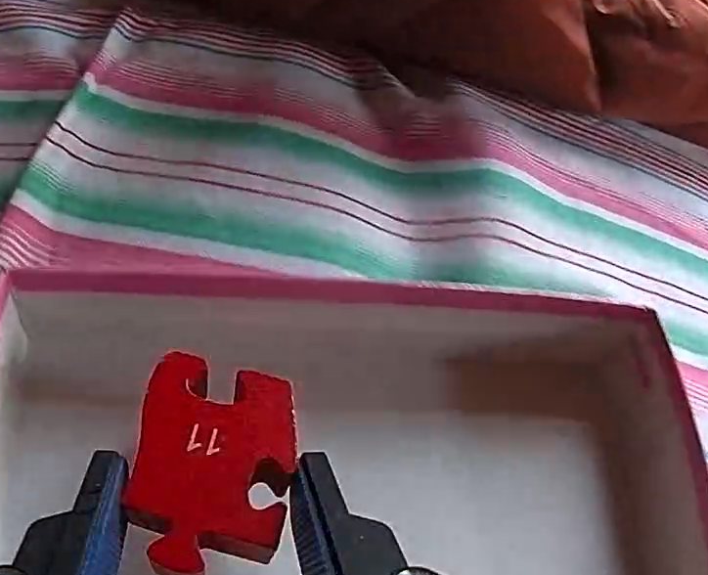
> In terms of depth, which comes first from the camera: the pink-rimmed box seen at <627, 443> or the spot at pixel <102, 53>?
Of the spot at pixel <102, 53> and the pink-rimmed box seen at <627, 443>, the one nearer the lens is the pink-rimmed box seen at <627, 443>.
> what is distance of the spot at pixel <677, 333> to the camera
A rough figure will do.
From the lens, the spot at pixel <677, 333> is about 224 mm away.
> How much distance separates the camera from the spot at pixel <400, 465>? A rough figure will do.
The range from the camera to the spot at pixel <400, 465> is 154 mm.
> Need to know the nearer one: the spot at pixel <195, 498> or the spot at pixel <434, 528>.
The spot at pixel <195, 498> and the spot at pixel <434, 528> differ in depth, and the closer of them is the spot at pixel <195, 498>.
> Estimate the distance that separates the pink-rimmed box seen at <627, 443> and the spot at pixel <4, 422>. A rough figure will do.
The actual distance between the pink-rimmed box seen at <627, 443> and the spot at pixel <4, 422> is close to 179 mm.
